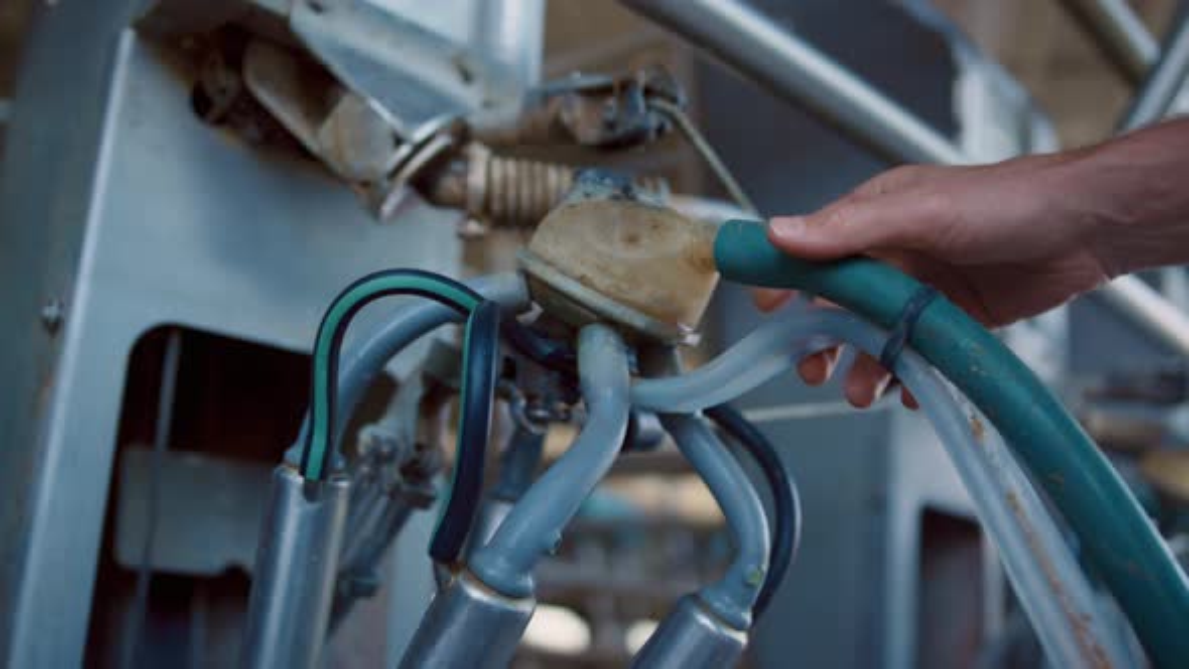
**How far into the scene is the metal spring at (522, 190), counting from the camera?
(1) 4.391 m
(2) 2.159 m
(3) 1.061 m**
(3) 1.061 m

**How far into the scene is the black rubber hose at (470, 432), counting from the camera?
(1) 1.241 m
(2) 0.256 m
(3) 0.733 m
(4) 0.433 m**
(3) 0.733 m

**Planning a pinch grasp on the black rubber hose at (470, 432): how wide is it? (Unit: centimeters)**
1.4 cm.

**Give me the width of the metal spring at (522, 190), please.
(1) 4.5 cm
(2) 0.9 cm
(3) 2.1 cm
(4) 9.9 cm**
(1) 4.5 cm

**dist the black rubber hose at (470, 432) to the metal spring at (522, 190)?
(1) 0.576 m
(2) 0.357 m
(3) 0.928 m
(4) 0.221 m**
(2) 0.357 m

